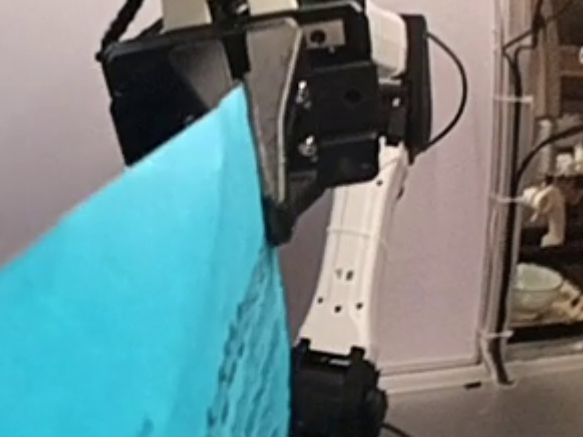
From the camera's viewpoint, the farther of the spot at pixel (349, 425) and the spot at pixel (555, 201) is the spot at pixel (555, 201).
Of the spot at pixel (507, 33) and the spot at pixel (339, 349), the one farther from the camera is the spot at pixel (507, 33).
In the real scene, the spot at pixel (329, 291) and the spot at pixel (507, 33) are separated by 38 centimetres, point to point.
